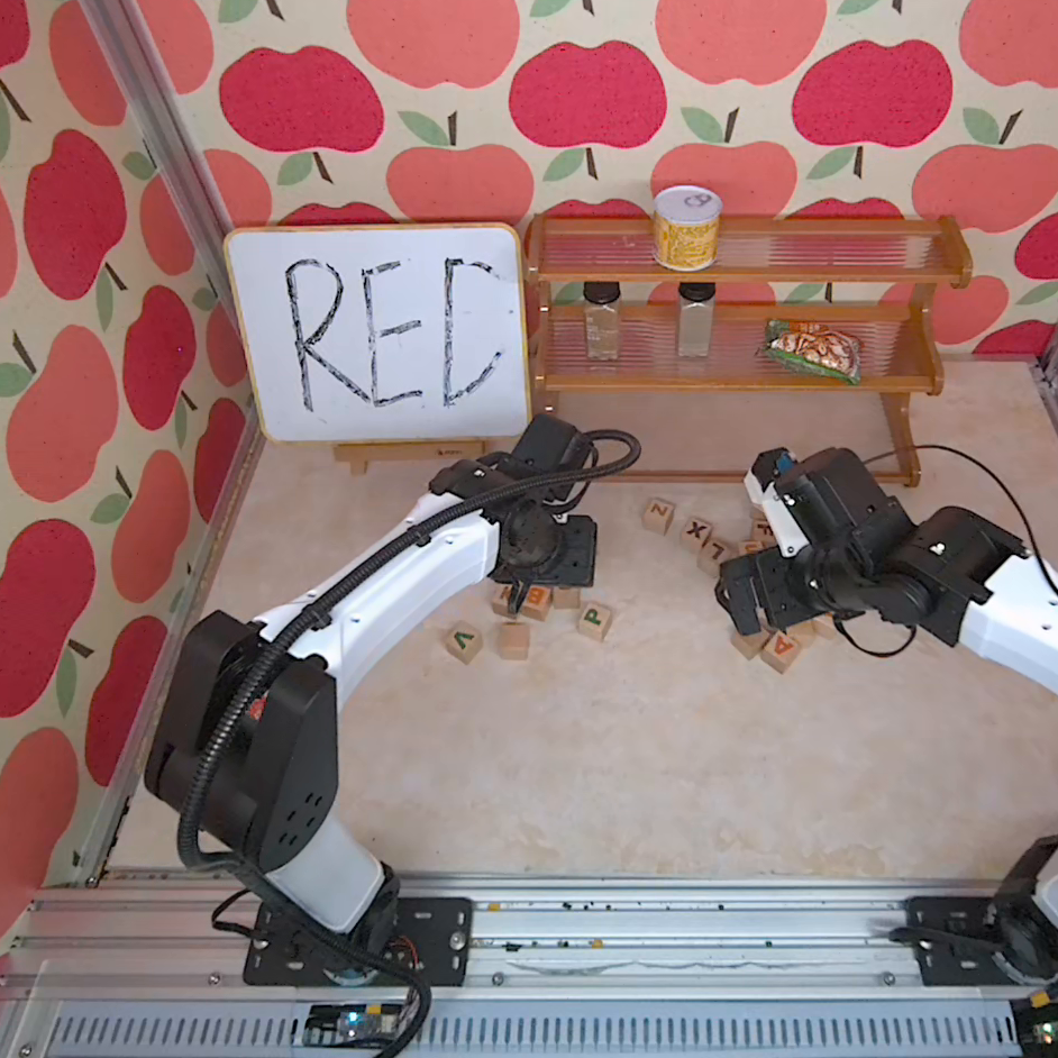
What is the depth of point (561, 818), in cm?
82.7
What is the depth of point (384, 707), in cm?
90.1
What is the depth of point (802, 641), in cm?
92.8
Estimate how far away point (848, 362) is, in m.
0.949
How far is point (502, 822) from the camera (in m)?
0.826
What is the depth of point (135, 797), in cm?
84.9
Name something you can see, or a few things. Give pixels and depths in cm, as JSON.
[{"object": "yellow tin can", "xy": [687, 222], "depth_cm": 88.1}, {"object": "snack packet", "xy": [837, 350], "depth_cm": 95.3}]
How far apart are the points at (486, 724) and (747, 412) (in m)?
0.550
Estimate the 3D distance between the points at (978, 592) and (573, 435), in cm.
34.6
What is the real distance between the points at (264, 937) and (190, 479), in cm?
55.4
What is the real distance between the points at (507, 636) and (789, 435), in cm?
47.9
